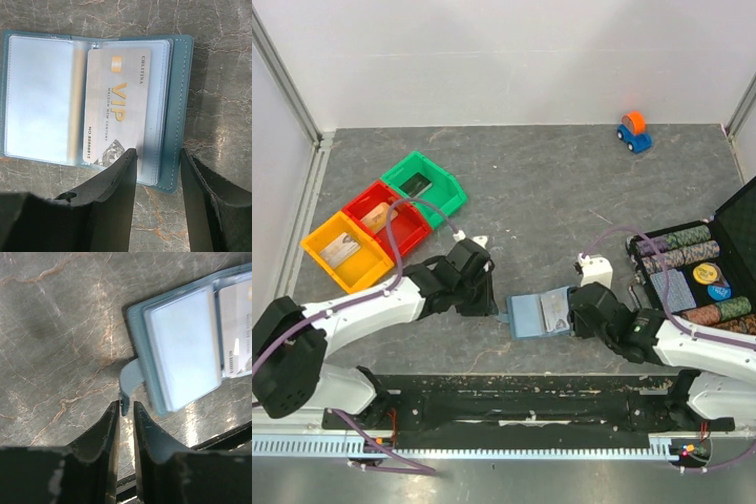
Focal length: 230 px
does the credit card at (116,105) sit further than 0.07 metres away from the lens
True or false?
True.
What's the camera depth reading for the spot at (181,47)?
Approx. 0.139 metres.
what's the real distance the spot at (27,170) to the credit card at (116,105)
Approx. 0.108 metres.
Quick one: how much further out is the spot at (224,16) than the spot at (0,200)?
Approx. 0.118 metres.
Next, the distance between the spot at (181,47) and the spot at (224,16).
Approx. 0.050 metres.
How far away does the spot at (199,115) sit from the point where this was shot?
Approx. 0.166 metres.
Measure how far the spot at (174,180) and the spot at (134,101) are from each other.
Approx. 0.059 metres.
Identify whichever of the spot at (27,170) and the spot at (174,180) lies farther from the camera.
The spot at (27,170).
